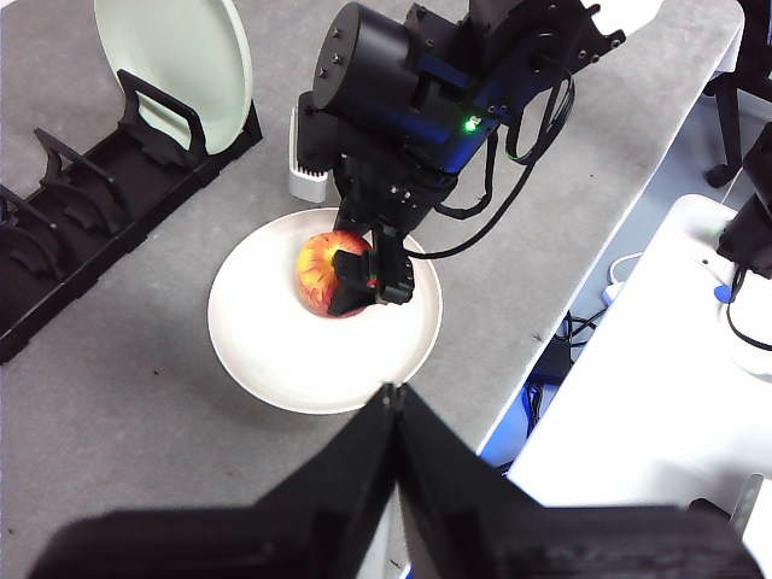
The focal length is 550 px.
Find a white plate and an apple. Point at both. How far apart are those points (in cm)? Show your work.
White plate: pixel (306, 362), depth ≈ 46.5 cm
Apple: pixel (315, 276), depth ≈ 45.6 cm
Difference across the image ≈ 7.3 cm
Depth difference = 46.5 - 45.6 = 0.9 cm
Straight-line distance = √(difference across the image² + depth difference²) = √(7.3² + 0.9²) = 7.4 cm
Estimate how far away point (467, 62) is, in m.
0.308
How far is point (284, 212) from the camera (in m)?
0.553
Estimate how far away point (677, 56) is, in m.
0.686
